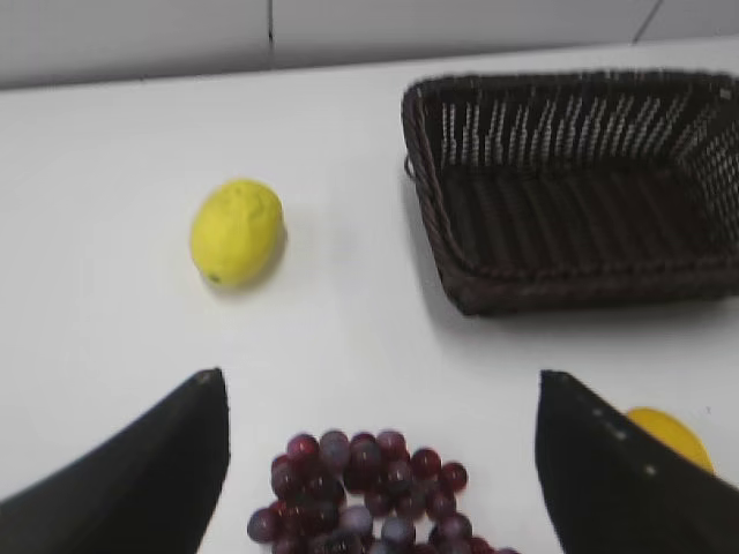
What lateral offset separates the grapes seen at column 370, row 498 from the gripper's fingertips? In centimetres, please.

left: 0.4 cm

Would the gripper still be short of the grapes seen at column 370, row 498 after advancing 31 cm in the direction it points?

no

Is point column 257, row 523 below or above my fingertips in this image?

below

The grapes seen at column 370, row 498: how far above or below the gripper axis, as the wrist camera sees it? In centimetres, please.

down: 14.3 cm

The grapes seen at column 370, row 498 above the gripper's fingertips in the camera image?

no

